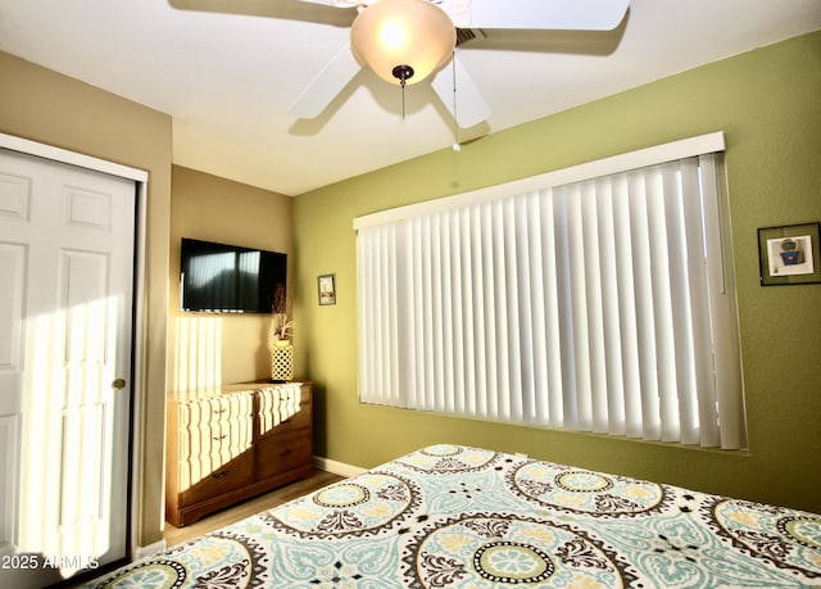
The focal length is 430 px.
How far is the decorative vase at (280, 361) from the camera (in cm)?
373.8
